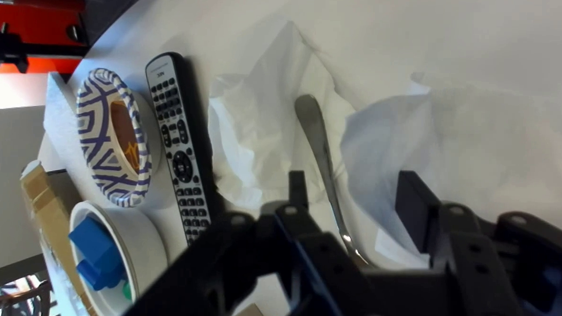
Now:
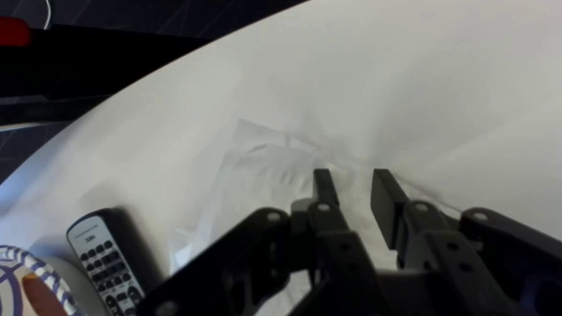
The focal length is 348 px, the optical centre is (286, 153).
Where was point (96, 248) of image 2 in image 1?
[162, 83]
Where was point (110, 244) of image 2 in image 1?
[173, 81]
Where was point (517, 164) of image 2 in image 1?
[518, 67]
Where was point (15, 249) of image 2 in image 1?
[108, 71]
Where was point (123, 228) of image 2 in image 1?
[186, 74]
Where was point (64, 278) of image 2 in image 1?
[137, 101]
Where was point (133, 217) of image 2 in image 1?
[195, 67]
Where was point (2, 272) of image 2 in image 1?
[98, 93]
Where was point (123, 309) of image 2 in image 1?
[171, 137]
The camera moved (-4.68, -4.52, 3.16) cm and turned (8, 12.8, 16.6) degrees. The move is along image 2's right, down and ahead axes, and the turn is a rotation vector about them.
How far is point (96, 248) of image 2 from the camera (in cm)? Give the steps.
In image 1: (162, 83)
Lens distortion: small
Corrected for the turn = (162, 83) rotated by (-8, -12.8, -16.6) degrees = (58, 181)
Shift in y = 181 - 248 = -67 px
Pixels from centre = 181 - 153 = 28 px
Depth = (focal length * move down - pixels from centre * move ahead) / shift = (348 * (-4.52) - 28 * 3.16) / (-67) = (-1572.96 - 88.48) / (-67) = -1661.44 / (-67) = 24.8 cm
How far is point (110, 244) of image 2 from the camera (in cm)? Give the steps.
In image 1: (173, 81)
Lens distortion: small
Corrected for the turn = (173, 81) rotated by (-8, -12.8, -16.6) degrees = (71, 175)
Shift in y = 175 - 244 = -69 px
Pixels from centre = 175 - 153 = 22 px
Depth = (focal length * move down - pixels from centre * move ahead) / shift = (348 * (-4.52) - 22 * 3.16) / (-69) = (-1572.96 - 69.52) / (-69) = -1642.48 / (-69) = 23.8 cm
